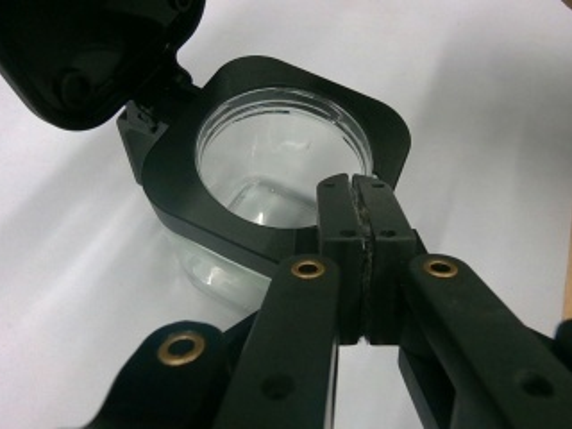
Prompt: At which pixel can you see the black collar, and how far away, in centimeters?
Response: 211,210, 11.2 cm

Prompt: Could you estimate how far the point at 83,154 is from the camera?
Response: 21.7 cm.

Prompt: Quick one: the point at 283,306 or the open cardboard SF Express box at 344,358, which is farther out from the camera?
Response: I don't see the open cardboard SF Express box anywhere in the frame.

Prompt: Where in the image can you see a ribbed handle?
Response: I can't spot any ribbed handle.

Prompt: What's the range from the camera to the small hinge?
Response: 12.9 cm.

